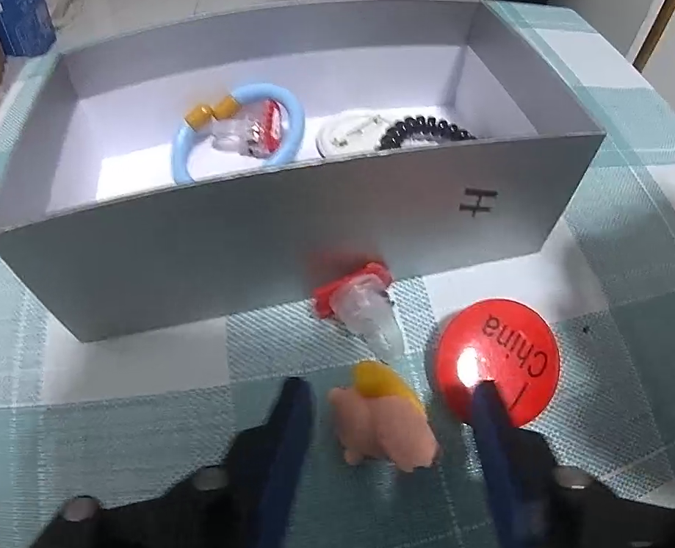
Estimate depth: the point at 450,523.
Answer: Somewhere near 11.5 cm.
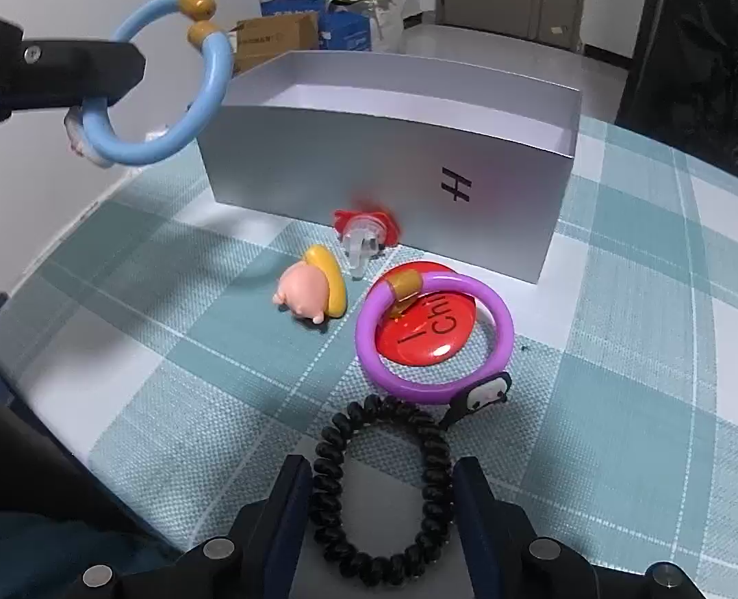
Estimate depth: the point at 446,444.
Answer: Somewhere near 12.1 cm.
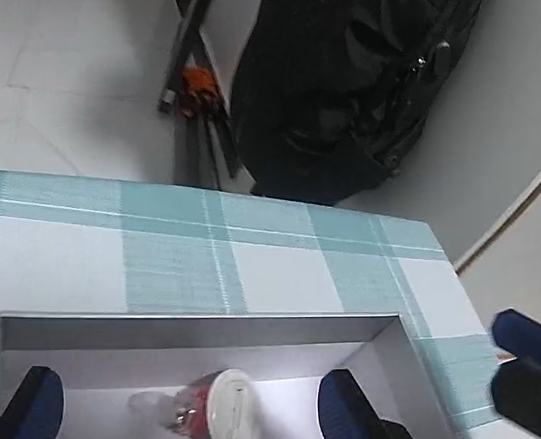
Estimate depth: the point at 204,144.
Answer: Somewhere near 105.1 cm.
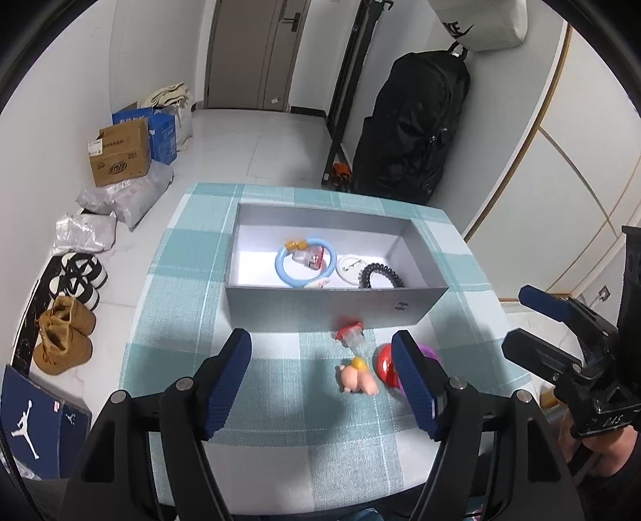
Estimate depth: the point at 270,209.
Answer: Somewhere near 22.1 cm.
